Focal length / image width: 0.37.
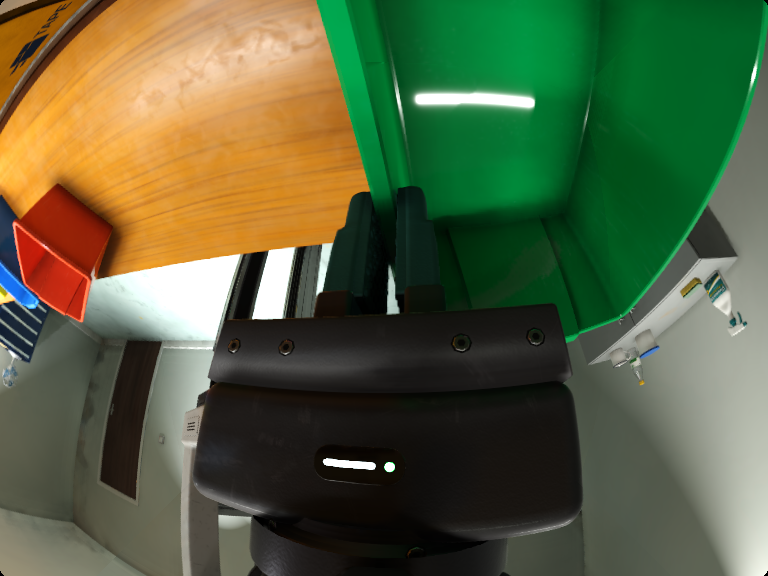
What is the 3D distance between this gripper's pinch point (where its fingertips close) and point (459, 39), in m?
0.150

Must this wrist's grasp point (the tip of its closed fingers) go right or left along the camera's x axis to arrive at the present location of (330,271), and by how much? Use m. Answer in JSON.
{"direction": "left", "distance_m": 0.021}

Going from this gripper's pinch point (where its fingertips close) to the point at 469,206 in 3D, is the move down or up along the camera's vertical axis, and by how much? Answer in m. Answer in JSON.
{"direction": "up", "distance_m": 0.051}

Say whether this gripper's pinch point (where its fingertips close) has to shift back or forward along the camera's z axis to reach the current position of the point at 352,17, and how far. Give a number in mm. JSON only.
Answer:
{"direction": "back", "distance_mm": 78}

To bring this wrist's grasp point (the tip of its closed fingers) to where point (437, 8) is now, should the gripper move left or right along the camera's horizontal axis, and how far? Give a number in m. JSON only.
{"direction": "right", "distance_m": 0.031}

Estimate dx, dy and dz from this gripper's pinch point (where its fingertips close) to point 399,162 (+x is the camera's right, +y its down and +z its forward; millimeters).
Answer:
(4, -40, 23)

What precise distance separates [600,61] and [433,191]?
0.200 metres

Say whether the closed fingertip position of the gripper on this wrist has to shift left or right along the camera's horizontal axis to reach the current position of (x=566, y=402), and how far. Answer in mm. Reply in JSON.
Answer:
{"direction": "right", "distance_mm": 34}

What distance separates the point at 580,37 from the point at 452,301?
0.261 meters

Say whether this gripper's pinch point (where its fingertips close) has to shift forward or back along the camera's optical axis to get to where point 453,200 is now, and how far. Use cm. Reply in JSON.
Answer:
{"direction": "forward", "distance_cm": 13.6}

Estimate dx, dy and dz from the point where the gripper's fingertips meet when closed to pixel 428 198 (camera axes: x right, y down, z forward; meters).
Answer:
(0.038, -0.055, 0.133)

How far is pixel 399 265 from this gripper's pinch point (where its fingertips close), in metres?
0.046

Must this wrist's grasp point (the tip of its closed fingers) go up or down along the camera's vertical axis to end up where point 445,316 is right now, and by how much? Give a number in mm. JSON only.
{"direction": "down", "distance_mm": 37}

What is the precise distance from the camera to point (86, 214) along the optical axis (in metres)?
0.332

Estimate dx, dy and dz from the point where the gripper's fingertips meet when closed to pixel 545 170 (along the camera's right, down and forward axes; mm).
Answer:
(152, -84, 105)

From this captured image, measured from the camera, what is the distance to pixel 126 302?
2091mm

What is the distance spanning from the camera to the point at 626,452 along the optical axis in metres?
1.204

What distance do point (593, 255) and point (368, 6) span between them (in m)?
0.286

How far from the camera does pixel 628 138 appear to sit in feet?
0.472

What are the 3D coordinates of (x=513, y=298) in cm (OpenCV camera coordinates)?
(12.0, 1.0, 24.9)
